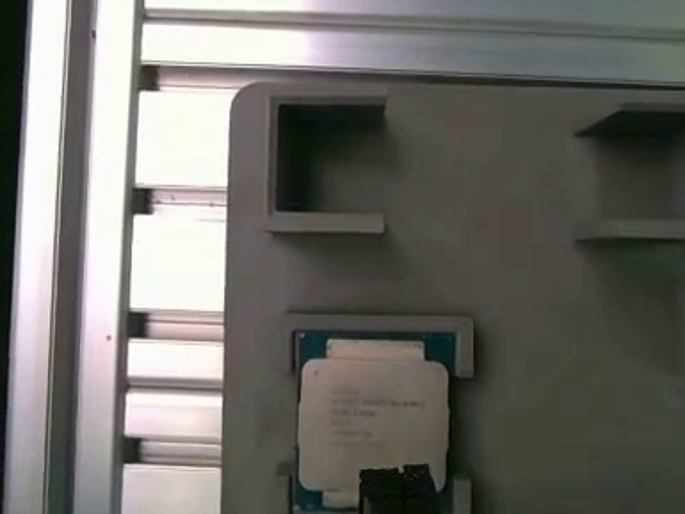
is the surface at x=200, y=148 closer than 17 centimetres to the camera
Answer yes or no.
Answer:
No.
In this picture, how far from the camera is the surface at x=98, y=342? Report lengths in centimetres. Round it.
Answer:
~23 centimetres.
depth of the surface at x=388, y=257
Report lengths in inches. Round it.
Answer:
~9 inches.
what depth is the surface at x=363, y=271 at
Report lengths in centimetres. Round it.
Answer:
~22 centimetres.
